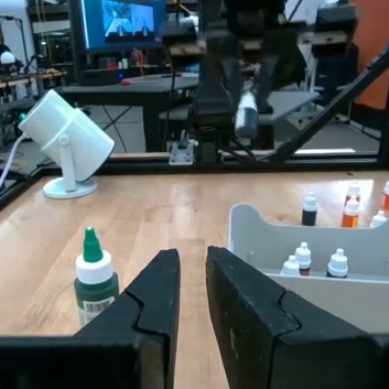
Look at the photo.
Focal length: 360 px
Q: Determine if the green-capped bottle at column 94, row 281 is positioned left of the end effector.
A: yes
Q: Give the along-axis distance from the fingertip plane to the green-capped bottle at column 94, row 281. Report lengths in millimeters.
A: 126 mm
